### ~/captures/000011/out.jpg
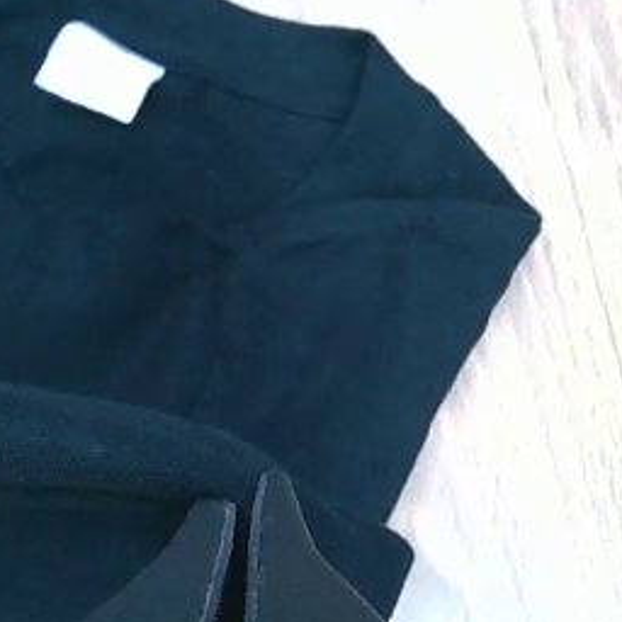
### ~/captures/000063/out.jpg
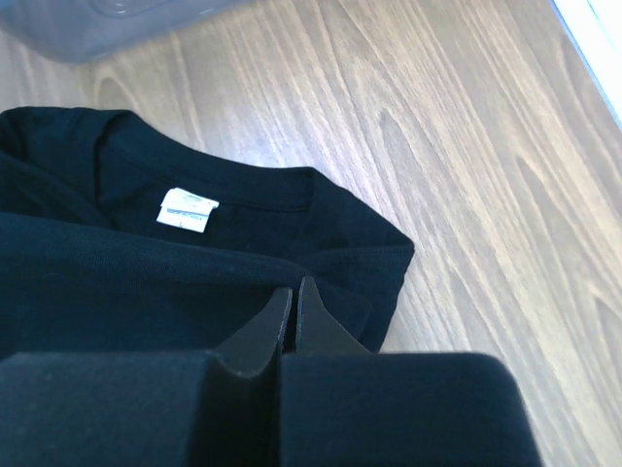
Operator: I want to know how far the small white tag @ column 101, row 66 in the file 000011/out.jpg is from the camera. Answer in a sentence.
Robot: The estimated depth of the small white tag @ column 101, row 66 in the file 000011/out.jpg from the camera is 295 mm.
